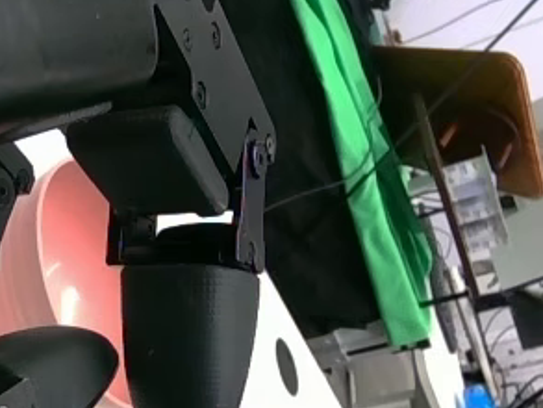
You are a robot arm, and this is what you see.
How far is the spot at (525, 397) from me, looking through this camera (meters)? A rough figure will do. 3.08 m
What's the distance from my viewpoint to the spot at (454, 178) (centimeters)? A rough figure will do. 111 cm
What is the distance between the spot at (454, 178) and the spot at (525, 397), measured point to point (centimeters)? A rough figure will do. 227 cm
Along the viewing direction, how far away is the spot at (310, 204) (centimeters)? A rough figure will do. 103 cm
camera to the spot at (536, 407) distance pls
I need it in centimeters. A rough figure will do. 305 cm
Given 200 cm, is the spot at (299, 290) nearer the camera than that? yes
